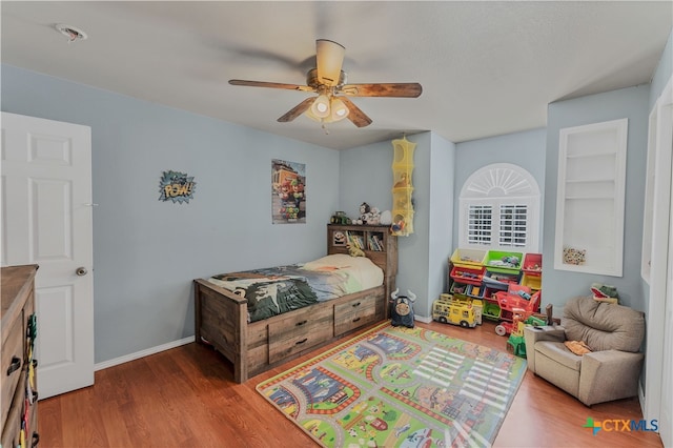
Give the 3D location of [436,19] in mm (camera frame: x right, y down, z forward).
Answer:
(557, -1135, 1575)

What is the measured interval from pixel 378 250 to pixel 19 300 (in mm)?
3426

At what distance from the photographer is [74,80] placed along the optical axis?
2.36 metres

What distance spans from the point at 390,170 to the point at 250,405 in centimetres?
320

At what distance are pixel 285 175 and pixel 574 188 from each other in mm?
3241

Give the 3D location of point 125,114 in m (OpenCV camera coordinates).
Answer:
(-1.96, -1.02, 2.63)

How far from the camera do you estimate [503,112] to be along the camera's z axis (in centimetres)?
299

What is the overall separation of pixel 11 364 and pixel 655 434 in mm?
3339

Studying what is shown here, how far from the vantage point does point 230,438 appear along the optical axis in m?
1.79

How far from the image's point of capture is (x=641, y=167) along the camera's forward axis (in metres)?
2.32

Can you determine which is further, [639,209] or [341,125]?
[341,125]

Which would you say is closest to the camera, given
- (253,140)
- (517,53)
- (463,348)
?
(517,53)

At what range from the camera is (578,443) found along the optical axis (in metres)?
1.76

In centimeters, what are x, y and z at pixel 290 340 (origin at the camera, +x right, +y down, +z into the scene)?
(-44, 111, 271)

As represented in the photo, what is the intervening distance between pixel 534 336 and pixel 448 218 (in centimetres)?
200

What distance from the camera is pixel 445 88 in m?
2.45

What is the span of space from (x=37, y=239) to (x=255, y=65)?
2027 mm

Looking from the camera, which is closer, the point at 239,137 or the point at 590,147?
the point at 590,147

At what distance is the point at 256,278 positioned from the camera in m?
3.08

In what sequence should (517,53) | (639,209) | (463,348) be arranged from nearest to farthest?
1. (517,53)
2. (639,209)
3. (463,348)

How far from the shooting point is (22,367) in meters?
1.10

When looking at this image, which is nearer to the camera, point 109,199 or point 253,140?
point 109,199

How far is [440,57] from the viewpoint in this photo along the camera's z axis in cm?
195
